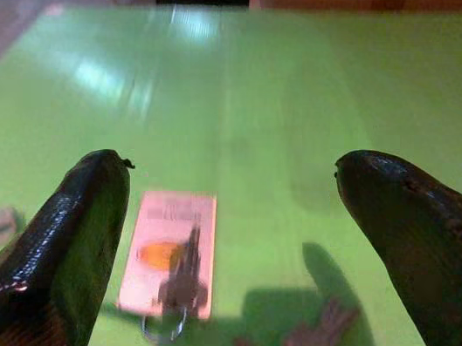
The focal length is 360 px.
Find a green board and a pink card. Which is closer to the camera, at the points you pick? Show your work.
Green board: at (238, 105), depth ≈ 29.2 cm
Pink card: at (175, 227), depth ≈ 20.0 cm
Depths: 20.0 < 29.2
Answer: pink card
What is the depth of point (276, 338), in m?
0.162
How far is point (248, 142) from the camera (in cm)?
25.8
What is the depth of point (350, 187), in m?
0.099
